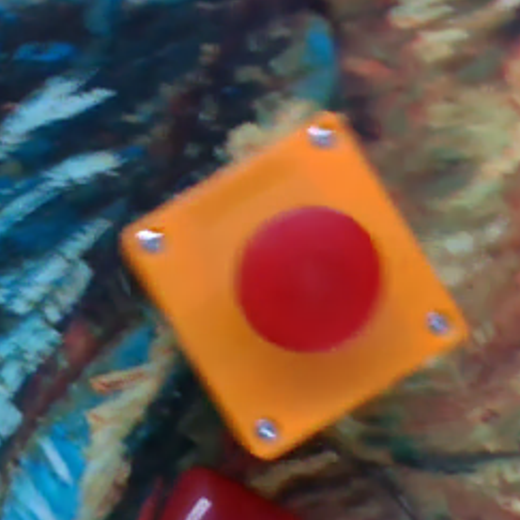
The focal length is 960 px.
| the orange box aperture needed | 2.9 inches. |
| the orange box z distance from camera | 10.8 inches. |
